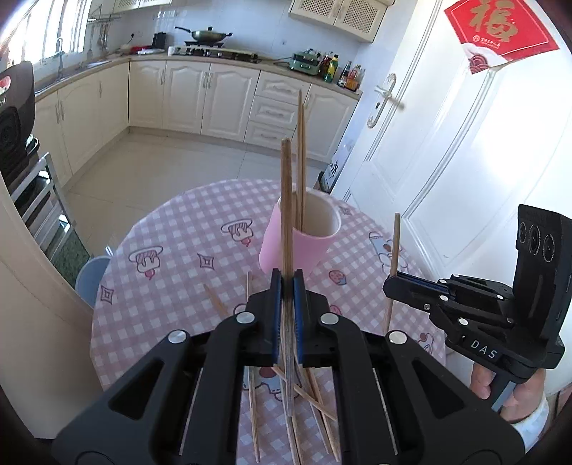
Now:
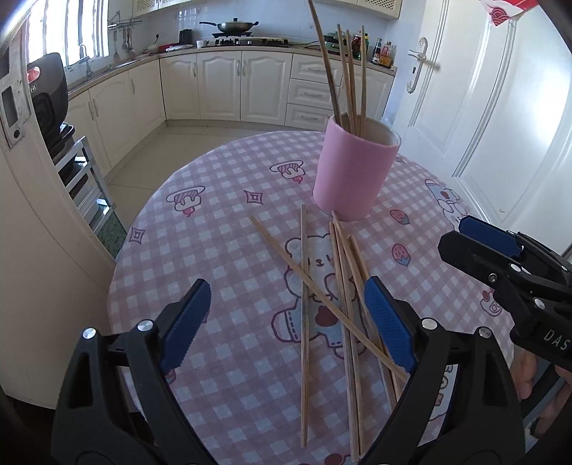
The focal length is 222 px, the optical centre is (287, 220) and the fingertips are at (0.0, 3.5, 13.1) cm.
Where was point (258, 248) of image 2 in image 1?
[211, 314]
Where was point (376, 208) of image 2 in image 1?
[316, 271]
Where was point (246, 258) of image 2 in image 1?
[201, 322]
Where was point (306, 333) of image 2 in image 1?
[252, 383]
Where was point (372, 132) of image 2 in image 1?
[313, 217]
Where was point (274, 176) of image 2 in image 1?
[224, 237]
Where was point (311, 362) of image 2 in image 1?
[257, 404]
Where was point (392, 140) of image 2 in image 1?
[333, 225]
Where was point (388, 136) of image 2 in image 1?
[330, 218]
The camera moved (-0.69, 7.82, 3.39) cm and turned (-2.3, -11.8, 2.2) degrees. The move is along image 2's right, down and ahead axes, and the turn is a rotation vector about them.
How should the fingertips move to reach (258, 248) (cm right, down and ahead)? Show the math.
Match in image 1: (211, 314)
Lens distortion: too large to triangulate
Depth by eye: about 22.6 cm
Right of the camera = (x - centre x) * depth / focal length = (258 - 287) * 22.6 / 222 = -3.0 cm
Down from the camera = (y - centre y) * depth / focal length = (248 - 220) * 22.6 / 222 = 2.9 cm
Offset = (right, down, depth) - fingertips = (-3.0, 2.9, 22.6) - (0.0, 3.5, 13.1) = (-3.0, -0.6, 9.5) cm
Between the fingers? no
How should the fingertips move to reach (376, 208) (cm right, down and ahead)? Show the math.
Match in image 1: (316, 271)
Lens distortion: small
With the camera's turn undone = (316, 271) rotated by (2.3, 11.8, -2.2) degrees = (366, 262)
Parallax in y = 262 - 208 = 54 px
Pixels from centre = 262 - 220 = 42 px
Depth = (focal length * move down - pixels from centre * move ahead) / parallax = (222 * 7.82 - 42 * 3.39) / 54 = (1736.04 - 142.38) / 54 = 1593.66 / 54 = 29.5 cm
Right of the camera: about 12.6 cm
Down from the camera: about -1.7 cm
Offset = (right, down, depth) - fingertips = (12.6, -1.7, 29.5) - (0.0, 3.5, 13.1) = (12.6, -5.2, 16.4) cm
Between the fingers? no
